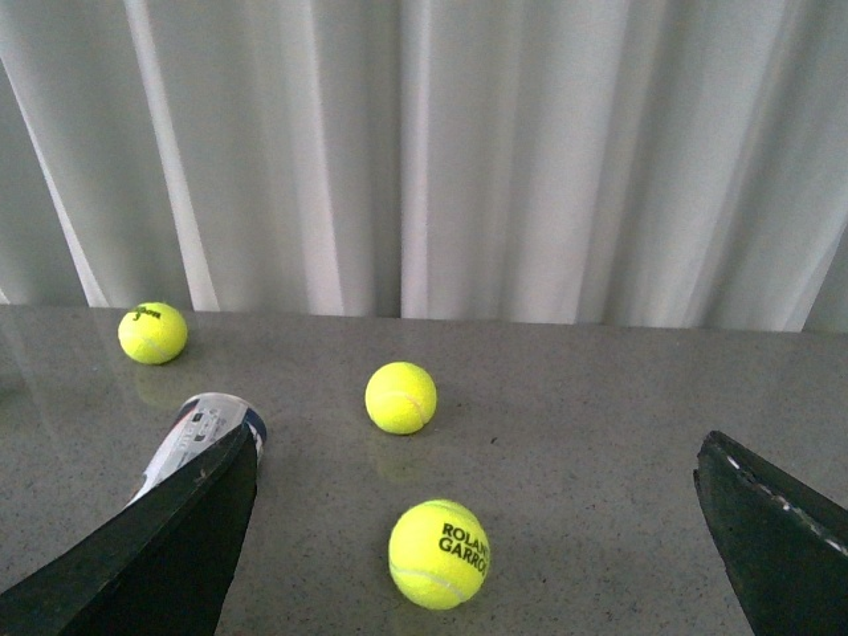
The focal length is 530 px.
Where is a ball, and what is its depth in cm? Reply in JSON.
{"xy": [440, 557], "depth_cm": 32.9}
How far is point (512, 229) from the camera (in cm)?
66.2
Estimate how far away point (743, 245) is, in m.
0.673
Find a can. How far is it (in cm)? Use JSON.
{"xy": [207, 416], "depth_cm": 41.5}
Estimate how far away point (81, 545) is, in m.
0.069
